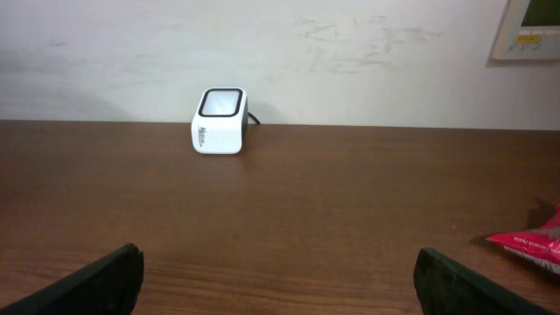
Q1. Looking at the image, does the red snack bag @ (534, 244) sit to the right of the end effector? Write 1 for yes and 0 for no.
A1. 1

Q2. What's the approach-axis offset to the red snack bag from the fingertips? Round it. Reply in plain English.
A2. That'd be 14 centimeters.

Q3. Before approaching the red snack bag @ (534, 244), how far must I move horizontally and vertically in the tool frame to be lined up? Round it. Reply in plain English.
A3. It's 25 centimeters right and 12 centimeters down in the gripper's frame.

